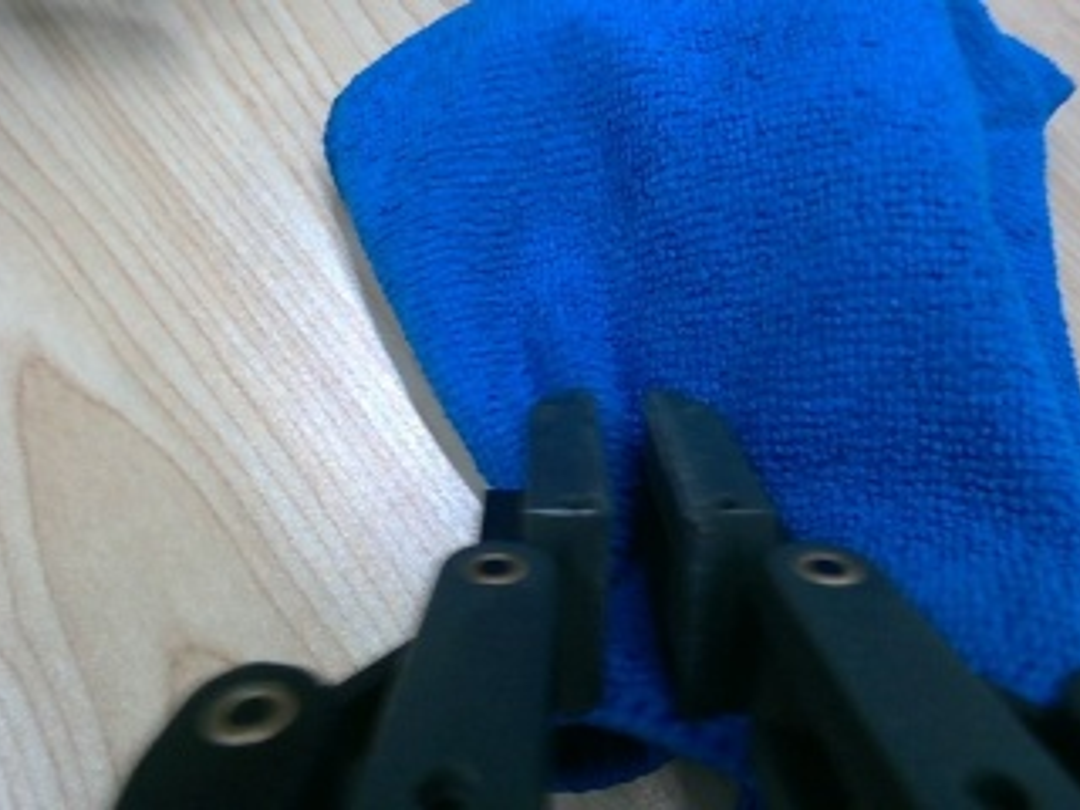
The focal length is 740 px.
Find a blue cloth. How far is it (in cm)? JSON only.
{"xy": [700, 197], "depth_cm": 10.5}
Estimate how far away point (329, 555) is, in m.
0.112
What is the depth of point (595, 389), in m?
0.104
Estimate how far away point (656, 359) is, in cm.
10.5
